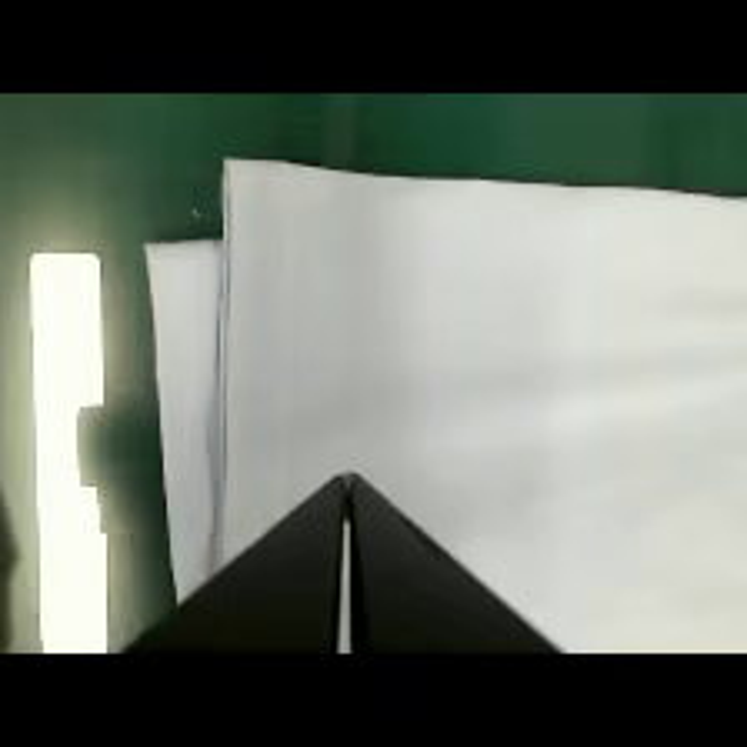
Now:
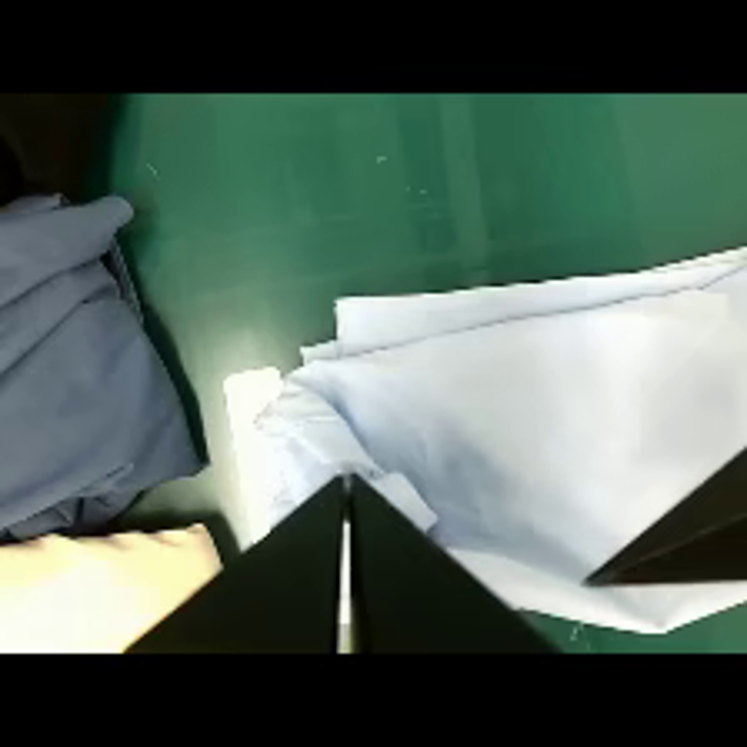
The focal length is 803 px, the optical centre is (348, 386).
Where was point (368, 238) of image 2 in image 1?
out of view
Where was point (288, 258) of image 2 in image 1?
out of view
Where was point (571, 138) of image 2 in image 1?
out of view
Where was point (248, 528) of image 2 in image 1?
[52, 467]
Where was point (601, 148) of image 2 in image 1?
out of view
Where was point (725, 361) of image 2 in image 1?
out of view
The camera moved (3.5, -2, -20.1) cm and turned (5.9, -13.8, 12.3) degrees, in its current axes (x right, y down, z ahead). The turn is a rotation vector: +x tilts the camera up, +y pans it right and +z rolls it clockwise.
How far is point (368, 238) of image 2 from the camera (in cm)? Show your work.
In image 1: out of view, so can't triangulate
Depth ≈ 42.8 cm
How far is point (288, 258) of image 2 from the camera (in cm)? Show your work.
In image 1: out of view, so can't triangulate
Depth ≈ 43.1 cm
